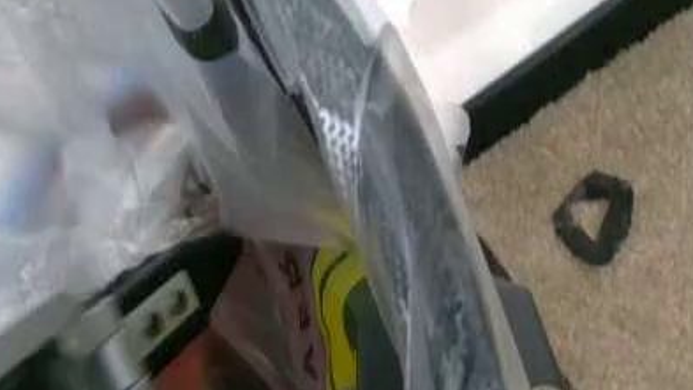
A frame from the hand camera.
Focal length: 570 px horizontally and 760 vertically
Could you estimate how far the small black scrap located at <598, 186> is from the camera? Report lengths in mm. 488 mm.
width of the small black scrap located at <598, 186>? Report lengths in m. 0.057 m.
